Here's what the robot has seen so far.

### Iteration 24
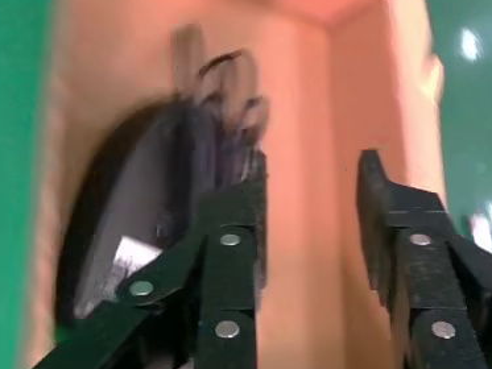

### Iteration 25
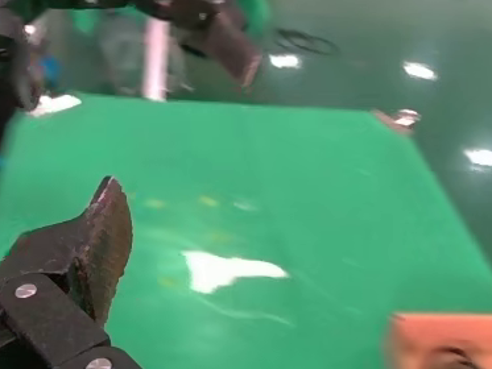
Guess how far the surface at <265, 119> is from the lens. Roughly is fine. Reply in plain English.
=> From where the picture was taken, the surface at <265, 119> is about 0.90 m away.
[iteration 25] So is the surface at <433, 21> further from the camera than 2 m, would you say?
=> yes
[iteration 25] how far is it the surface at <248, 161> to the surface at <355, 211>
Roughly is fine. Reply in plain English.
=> In the real scene, the surface at <248, 161> and the surface at <355, 211> are separated by 0.17 m, point to point.
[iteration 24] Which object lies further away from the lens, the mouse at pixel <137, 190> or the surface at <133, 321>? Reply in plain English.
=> Comparing how far the mouse at pixel <137, 190> and the surface at <133, 321> are from the camera, the farther is the mouse at pixel <137, 190>.
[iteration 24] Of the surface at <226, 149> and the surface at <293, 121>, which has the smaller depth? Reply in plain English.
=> For the surface at <226, 149> versus the surface at <293, 121>, closer to the camera is the surface at <226, 149>.
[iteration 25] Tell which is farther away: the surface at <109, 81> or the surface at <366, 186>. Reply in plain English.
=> Seen from the camera, of the surface at <109, 81> and the surface at <366, 186> the further one is the surface at <109, 81>.
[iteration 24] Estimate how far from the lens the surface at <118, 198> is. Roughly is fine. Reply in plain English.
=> The surface at <118, 198> sits 0.24 m from the camera.
